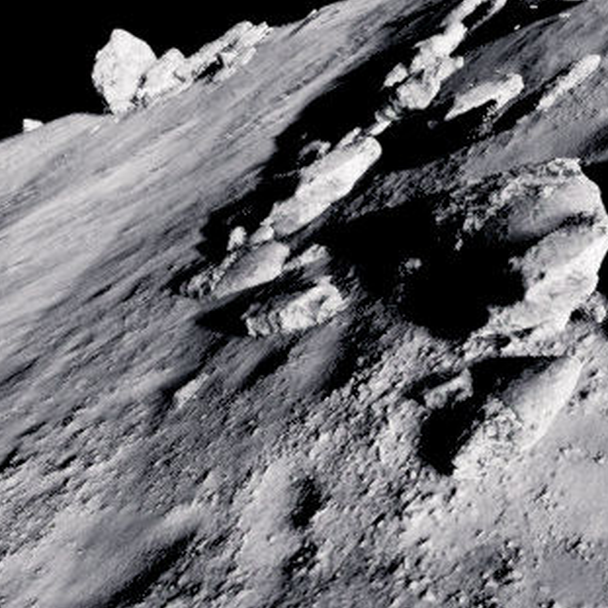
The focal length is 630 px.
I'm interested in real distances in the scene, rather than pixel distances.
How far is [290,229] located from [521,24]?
5.39 metres

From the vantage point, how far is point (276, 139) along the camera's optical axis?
609 inches

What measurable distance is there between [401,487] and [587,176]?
3.70 m

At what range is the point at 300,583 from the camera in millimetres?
4043

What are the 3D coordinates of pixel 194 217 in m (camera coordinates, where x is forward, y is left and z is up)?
(12.81, 2.26, 1.67)

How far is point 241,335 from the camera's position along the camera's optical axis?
7.29 meters

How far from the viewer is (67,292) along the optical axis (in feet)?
39.8

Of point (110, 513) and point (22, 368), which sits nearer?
point (110, 513)

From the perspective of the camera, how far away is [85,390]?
7.74 m

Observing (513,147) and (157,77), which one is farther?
(157,77)

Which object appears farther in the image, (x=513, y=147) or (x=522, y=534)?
(x=513, y=147)

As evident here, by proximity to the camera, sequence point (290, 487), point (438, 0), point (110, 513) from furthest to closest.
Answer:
1. point (438, 0)
2. point (110, 513)
3. point (290, 487)

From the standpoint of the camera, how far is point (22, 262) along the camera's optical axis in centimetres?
1550

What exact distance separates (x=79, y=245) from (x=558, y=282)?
12605 mm

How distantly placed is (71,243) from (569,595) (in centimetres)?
1442

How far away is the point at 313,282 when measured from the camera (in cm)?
736

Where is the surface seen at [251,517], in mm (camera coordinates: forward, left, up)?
(4634, 415, -1651)

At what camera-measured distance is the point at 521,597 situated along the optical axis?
3.44 meters

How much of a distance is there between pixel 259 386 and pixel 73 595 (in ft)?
8.30

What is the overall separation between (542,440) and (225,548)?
2.36 meters

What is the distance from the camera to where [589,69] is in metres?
7.14

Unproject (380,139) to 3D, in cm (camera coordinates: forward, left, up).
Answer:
(1047, -113, 251)

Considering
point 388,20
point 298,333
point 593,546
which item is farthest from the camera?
point 388,20
